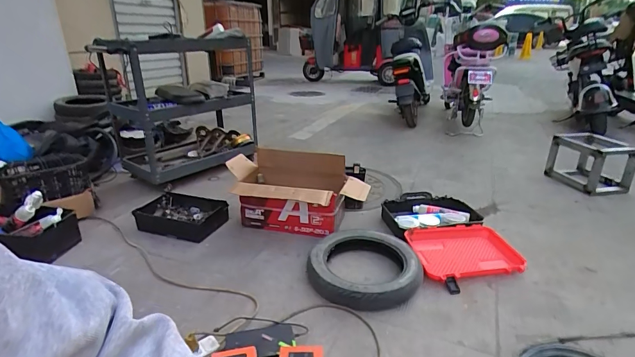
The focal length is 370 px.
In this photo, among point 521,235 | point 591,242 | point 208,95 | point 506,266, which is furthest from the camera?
point 208,95

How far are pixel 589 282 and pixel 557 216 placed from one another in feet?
1.402

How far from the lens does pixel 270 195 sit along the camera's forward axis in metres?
1.294

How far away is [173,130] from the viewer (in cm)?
259.6

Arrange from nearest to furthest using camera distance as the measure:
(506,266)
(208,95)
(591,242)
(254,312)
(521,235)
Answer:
(254,312)
(506,266)
(591,242)
(521,235)
(208,95)

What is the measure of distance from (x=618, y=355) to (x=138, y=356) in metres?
1.145

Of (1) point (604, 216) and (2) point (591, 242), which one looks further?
(1) point (604, 216)

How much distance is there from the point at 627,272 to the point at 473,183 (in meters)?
0.698

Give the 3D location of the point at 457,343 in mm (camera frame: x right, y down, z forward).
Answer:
(362, 427, 958)

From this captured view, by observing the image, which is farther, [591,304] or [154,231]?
[154,231]

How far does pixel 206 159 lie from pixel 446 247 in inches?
48.36

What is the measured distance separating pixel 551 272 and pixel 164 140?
6.852 ft

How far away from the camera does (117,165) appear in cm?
195.7

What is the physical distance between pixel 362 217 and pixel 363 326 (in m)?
0.651

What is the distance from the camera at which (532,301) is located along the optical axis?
1.096 m

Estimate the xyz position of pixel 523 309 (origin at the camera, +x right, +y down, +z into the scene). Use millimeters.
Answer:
(595, 377, 1065)

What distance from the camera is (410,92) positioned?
2676 mm

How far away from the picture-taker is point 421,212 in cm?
152.8

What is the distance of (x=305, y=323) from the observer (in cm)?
103.6

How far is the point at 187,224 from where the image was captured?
1416 mm

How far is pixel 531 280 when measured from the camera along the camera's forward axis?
1.174 m

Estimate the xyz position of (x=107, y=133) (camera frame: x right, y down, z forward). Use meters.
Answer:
(-1.144, -0.243, 2.010)
